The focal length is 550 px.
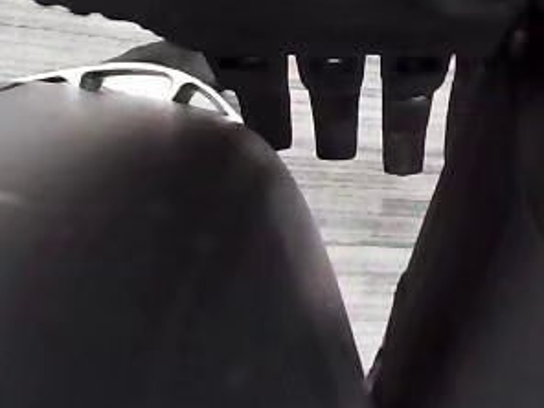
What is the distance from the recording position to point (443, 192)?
2.63 inches

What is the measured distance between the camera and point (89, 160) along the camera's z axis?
10.4cm

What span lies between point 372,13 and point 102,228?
0.162ft

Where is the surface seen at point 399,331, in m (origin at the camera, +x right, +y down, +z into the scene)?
(0.017, 0.017, 0.073)

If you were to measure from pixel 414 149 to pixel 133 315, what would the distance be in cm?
10.0

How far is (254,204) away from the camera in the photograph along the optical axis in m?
0.115

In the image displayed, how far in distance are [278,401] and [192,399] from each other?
0.033 feet

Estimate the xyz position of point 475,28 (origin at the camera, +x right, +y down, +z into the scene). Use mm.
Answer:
(21, -19, 55)

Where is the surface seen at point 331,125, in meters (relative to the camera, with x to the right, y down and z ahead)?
(0.015, -0.020, 0.143)

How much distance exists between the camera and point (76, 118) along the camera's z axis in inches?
4.78

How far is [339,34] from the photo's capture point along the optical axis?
6.4 centimetres

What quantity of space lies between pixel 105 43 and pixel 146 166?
580mm

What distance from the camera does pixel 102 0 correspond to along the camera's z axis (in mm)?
69

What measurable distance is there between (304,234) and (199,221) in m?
0.033

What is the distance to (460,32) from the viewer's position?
0.056m

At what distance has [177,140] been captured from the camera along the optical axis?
110mm

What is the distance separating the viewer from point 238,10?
0.209ft
